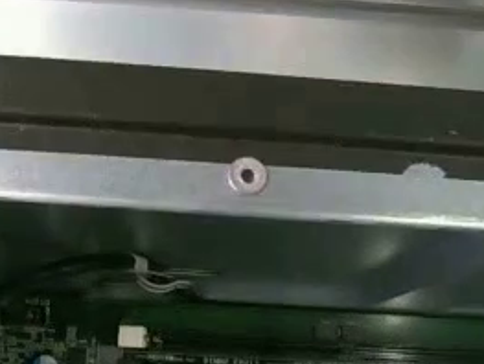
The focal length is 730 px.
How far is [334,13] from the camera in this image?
0.307 metres

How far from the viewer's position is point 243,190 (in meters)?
0.094

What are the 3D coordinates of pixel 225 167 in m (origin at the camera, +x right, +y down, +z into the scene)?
(-0.002, -0.002, 0.095)

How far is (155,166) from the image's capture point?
9.3 cm

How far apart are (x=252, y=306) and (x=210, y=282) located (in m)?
0.026

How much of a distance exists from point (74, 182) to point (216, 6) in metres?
0.217

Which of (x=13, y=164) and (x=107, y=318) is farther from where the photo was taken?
(x=107, y=318)

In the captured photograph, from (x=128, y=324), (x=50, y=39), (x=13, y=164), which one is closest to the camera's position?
(x=13, y=164)

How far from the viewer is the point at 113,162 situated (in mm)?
92

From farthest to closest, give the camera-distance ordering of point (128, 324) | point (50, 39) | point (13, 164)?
point (50, 39) > point (128, 324) > point (13, 164)

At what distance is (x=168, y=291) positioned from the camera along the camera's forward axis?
0.731 feet

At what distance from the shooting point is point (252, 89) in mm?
98

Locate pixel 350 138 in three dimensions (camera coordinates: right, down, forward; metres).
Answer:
(0.014, -0.005, 0.099)

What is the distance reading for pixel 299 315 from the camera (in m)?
0.243

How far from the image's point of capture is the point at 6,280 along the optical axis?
0.201 meters

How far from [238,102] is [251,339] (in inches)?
6.14

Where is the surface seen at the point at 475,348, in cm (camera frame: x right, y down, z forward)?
(7.7, 5.6, 25.2)

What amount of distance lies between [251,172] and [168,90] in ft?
0.049

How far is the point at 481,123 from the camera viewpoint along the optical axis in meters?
0.102

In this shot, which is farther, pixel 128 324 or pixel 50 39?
pixel 50 39

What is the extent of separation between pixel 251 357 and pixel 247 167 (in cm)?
15.4

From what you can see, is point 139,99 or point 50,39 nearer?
point 139,99

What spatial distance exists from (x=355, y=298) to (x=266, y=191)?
145 millimetres
